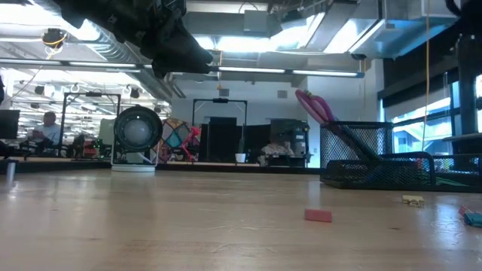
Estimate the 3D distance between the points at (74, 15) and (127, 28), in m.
0.084
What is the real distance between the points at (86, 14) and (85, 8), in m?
0.010
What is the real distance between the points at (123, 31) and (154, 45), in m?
0.043
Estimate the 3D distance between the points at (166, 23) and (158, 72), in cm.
11.0
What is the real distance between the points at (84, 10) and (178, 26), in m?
0.134
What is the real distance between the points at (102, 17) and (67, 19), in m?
0.052
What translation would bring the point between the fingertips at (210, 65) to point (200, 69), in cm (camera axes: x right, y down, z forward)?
-1.7, 0.3, 1.1
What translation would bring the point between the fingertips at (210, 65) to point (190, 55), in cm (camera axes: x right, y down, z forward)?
-2.4, -0.6, -3.1
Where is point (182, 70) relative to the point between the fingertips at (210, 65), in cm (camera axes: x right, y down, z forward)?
-4.6, 0.3, 1.3
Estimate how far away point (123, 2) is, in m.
0.340
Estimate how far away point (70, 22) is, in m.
0.353
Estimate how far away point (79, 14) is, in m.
0.360
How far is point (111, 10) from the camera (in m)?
0.337
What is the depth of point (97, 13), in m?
0.341
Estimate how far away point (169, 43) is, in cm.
33.4
